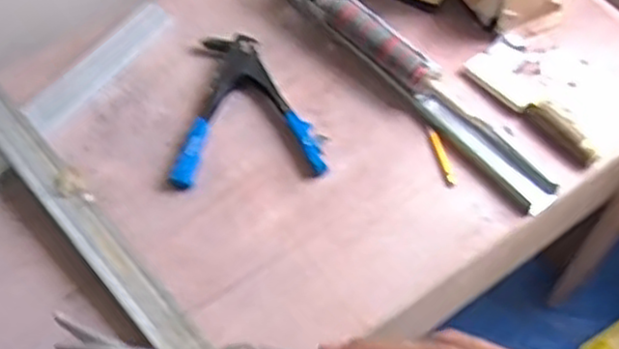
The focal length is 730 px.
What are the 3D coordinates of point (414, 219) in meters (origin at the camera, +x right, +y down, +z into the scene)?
(0.132, 0.057, 0.909)

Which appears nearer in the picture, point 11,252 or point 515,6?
point 11,252

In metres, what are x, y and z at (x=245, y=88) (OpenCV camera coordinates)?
(-0.087, -0.118, 1.005)

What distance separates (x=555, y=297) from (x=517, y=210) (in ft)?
2.58

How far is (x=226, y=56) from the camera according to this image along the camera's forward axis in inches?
40.63

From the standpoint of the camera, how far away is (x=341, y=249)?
0.89 metres

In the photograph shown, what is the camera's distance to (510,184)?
0.91m

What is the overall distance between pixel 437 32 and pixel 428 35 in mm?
18

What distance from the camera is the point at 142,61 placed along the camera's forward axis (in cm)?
105.9

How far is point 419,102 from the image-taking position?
3.219ft

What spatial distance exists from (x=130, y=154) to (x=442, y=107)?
0.42m

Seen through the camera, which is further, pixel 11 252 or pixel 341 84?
pixel 341 84

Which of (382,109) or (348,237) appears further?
(382,109)

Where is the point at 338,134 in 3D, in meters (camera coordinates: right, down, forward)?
(0.039, -0.053, 0.980)

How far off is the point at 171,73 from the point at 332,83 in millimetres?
228

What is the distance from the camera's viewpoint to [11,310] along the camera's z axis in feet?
2.84

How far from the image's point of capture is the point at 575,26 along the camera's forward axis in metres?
1.06

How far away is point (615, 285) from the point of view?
1.59m

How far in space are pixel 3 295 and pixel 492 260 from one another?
0.64 metres

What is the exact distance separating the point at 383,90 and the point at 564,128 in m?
0.25

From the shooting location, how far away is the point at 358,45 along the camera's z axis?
1007mm
